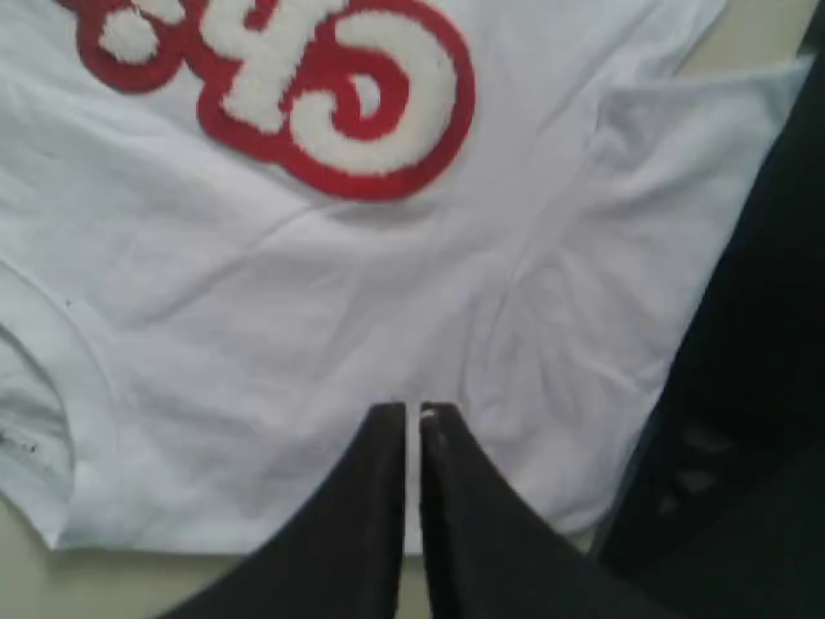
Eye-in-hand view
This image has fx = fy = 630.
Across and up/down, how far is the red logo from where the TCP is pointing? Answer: Adjust 53 millimetres left and 64 millimetres up.
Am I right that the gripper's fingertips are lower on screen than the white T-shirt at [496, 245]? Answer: Yes.
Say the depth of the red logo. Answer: That's 250 millimetres.
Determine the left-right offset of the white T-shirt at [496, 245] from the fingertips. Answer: It's 35 millimetres right.
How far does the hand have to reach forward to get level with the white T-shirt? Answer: 154 millimetres ahead.
